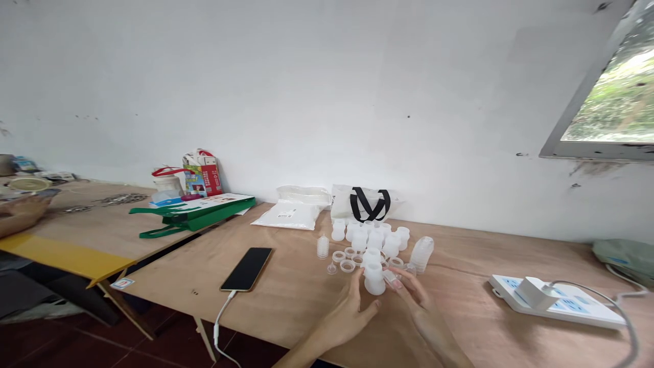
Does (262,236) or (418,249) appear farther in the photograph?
(262,236)

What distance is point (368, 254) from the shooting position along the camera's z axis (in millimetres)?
435

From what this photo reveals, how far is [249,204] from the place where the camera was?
35.35 inches

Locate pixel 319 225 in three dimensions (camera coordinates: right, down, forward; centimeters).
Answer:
(-5.6, 23.4, 72.9)

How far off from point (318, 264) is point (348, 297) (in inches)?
7.80

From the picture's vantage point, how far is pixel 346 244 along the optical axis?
59.5 cm

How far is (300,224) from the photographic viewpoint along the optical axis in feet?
2.19

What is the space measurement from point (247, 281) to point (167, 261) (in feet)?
1.03

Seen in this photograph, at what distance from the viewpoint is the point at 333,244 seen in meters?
0.59

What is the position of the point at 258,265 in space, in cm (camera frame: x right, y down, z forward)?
(-21.0, 30.6, 47.0)

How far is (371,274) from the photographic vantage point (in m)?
0.38

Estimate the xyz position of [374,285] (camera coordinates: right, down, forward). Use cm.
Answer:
(9.9, 30.8, 38.2)

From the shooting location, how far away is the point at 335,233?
61.3 centimetres

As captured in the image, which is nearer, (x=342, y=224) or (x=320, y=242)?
(x=320, y=242)

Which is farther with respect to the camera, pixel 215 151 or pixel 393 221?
pixel 215 151

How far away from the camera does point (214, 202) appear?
0.77 metres

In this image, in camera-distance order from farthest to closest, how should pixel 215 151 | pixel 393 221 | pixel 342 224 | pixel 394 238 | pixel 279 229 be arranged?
1. pixel 215 151
2. pixel 393 221
3. pixel 279 229
4. pixel 342 224
5. pixel 394 238

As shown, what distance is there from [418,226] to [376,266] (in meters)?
0.46

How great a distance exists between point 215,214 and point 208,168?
343 mm

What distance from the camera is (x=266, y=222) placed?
70.7 cm

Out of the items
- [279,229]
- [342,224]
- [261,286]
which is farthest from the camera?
[279,229]

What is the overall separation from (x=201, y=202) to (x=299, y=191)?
1.488ft

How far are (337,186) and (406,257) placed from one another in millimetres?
387
